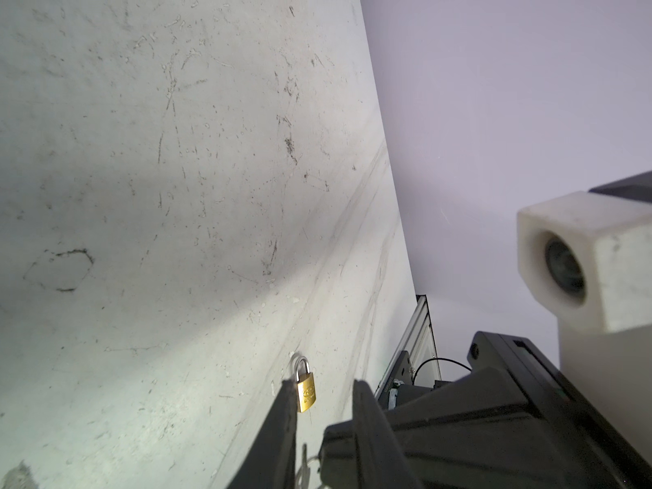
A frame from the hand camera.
Check: point 476,147 nearer than 30cm to camera?

no

From the camera's viewpoint, is point 276,452 closer in than point 324,16?

yes

Find the distance between point 186,98 and the camera. Use cm.

20.0cm

hey which is further back, point 345,466 or point 49,439

point 49,439

